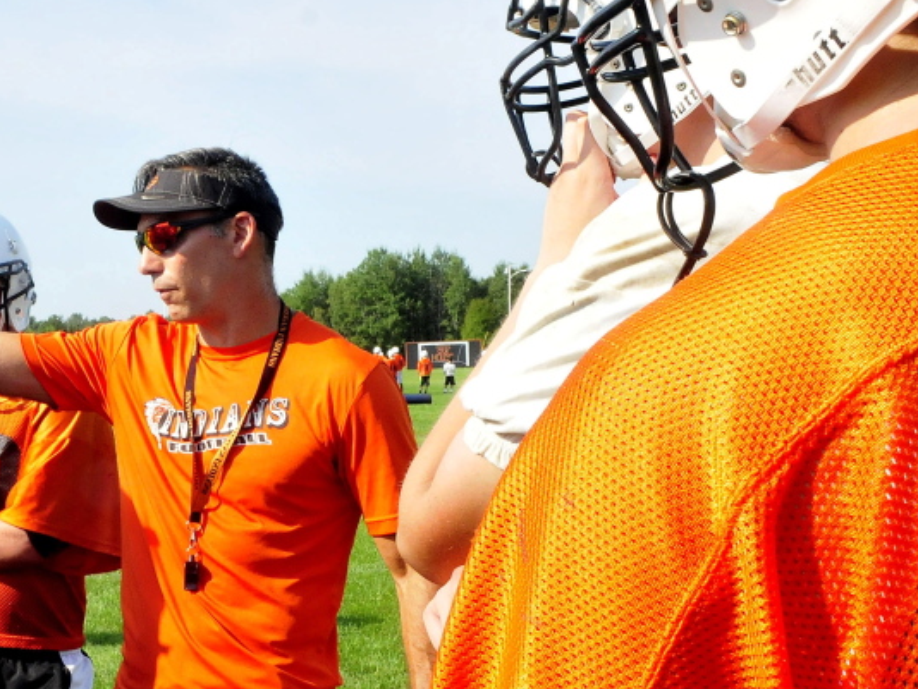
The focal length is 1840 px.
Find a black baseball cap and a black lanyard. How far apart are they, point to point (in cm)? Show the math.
Black baseball cap: pixel (169, 198), depth ≈ 289.1 cm
Black lanyard: pixel (226, 449), depth ≈ 274.8 cm
Offset across the image ≈ 41.4 cm
Depth offset = 289.1 - 274.8 = 14.3 cm
Distance = sqrt(offset across the image^2 + depth offset^2) = sqrt(41.4^2 + 14.3^2) = 43.8 cm
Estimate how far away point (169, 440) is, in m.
2.82
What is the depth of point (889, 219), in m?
1.35
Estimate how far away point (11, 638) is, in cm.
310.1
